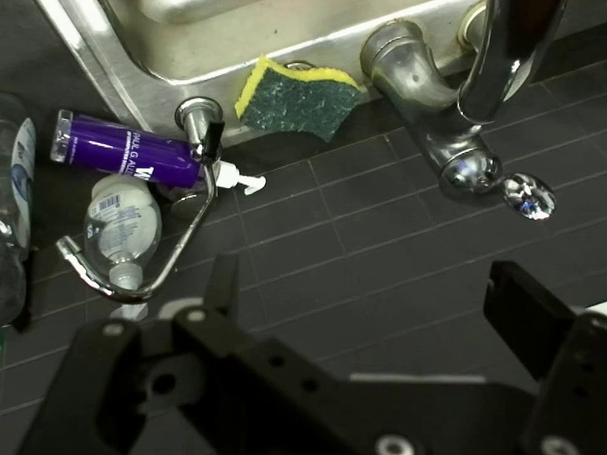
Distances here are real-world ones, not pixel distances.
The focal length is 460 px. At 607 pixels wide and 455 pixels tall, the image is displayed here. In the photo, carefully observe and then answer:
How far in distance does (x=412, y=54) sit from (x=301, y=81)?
100 mm

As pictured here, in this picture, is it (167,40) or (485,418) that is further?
(167,40)

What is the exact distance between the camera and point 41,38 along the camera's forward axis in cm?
37.5

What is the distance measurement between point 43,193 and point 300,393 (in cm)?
52.1

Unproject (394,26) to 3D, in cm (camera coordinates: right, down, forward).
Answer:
(8.3, -18.4, 43.0)

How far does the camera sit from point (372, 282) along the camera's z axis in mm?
508

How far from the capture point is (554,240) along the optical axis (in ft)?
1.634

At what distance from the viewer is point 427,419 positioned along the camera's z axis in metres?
0.086

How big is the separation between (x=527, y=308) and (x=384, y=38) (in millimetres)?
351

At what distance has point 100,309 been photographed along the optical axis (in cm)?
53.7

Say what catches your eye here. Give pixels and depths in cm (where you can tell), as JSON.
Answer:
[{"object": "purple bottle", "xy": [128, 152], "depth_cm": 41.7}, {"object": "clear soap bottle", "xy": [122, 220]}, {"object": "thin curved tap", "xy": [179, 246]}, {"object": "faucet handle", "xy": [530, 197]}, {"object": "sponge", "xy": [299, 101], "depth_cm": 44.2}]

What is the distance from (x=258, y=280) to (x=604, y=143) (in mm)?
417

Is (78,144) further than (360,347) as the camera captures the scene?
No

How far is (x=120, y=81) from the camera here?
0.408 metres

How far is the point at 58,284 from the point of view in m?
0.555

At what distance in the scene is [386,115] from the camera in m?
0.538

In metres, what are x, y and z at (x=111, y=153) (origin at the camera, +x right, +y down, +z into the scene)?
(-0.174, -0.067, 0.413)

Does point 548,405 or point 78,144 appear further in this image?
point 78,144
